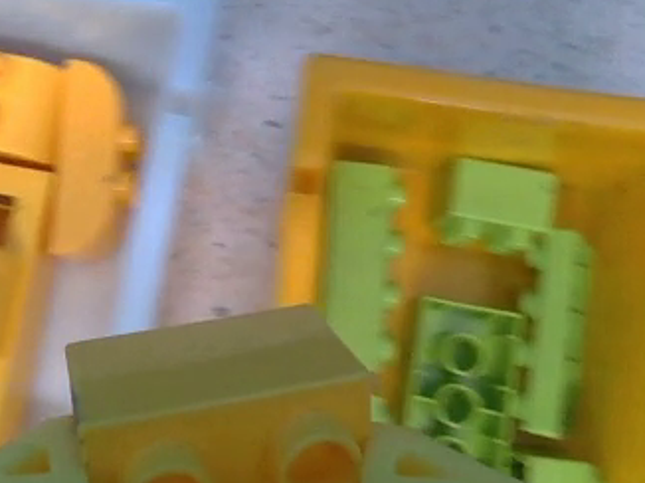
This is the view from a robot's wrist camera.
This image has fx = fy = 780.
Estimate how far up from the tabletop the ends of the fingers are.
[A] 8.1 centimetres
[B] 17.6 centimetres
[B] 17.6 centimetres
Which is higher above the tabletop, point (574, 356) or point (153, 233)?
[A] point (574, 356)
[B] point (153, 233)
[B] point (153, 233)
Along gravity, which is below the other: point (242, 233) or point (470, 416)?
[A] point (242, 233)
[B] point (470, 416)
[A] point (242, 233)
